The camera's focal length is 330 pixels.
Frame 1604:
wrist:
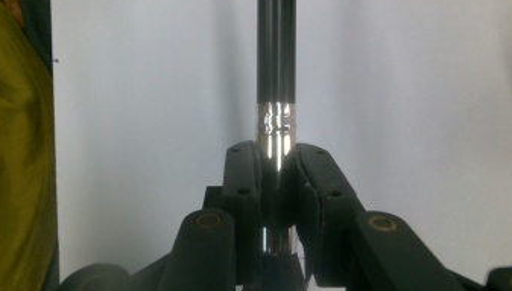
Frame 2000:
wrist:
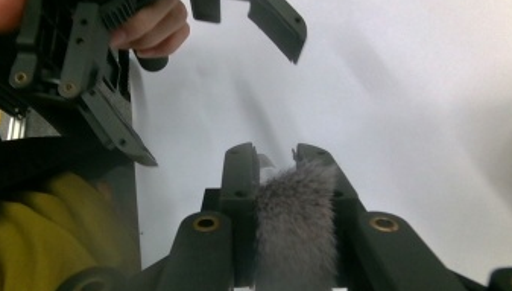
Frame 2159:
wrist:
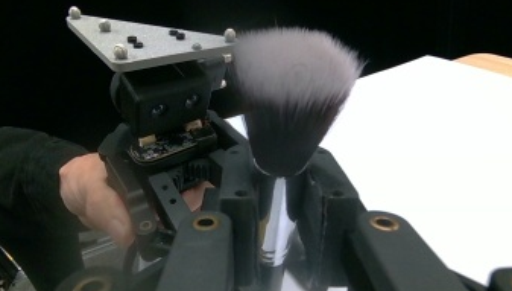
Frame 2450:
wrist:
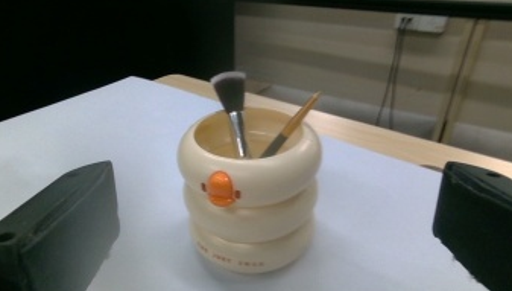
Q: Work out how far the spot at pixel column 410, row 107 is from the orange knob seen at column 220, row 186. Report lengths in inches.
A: 55.6 inches.
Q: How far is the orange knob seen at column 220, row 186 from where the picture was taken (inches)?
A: 7.8 inches.
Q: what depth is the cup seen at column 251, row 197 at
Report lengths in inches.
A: 7.9 inches.
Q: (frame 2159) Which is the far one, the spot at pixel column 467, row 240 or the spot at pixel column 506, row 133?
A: The spot at pixel column 506, row 133.
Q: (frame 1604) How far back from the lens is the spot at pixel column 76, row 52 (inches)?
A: 7.1 inches.
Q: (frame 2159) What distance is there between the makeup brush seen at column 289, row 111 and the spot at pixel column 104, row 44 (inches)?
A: 5.0 inches.
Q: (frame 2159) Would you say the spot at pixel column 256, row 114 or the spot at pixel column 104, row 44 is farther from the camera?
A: The spot at pixel column 104, row 44.
